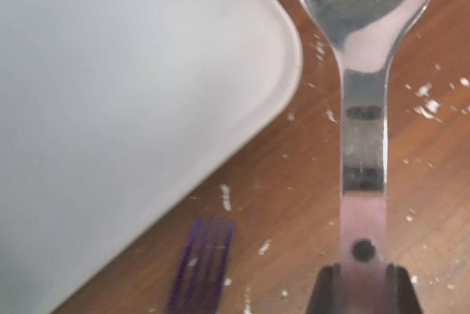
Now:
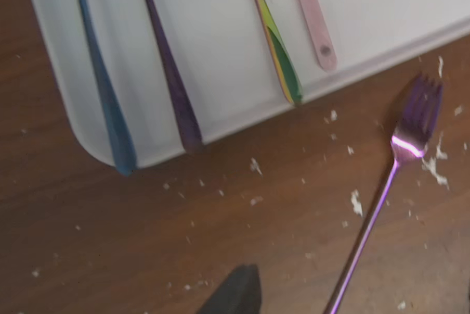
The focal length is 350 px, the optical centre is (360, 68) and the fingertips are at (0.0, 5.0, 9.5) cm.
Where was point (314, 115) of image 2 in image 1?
out of view
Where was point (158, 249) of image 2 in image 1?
out of view
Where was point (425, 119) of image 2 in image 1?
[194, 300]
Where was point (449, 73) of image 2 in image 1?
[240, 200]
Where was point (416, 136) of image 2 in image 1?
out of view
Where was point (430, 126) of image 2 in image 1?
[208, 303]
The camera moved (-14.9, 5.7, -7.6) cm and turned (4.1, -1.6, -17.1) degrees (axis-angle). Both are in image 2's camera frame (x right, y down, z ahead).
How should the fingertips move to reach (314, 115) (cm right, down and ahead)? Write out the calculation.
Same point in image 1: out of view, so can't triangulate
Depth ~ 24.5 cm
Right of the camera ~ -3.2 cm
Down from the camera ~ 3.0 cm
From the fingertips = (right, down, depth) - fingertips = (-3.2, 3.0, 24.5) - (0.0, 5.0, 9.5) = (-3.2, -2.0, 15.0) cm
Is that point where the fingertips would close? no
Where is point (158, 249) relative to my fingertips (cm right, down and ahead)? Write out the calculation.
Same point in image 1: out of view, so can't triangulate
Depth ~ 21.2 cm
Right of the camera ~ -12.2 cm
Down from the camera ~ 10.2 cm
From the fingertips = (right, down, depth) - fingertips = (-12.2, 10.2, 21.2) - (0.0, 5.0, 9.5) = (-12.2, 5.2, 11.7) cm
Is that point where the fingertips would close? no
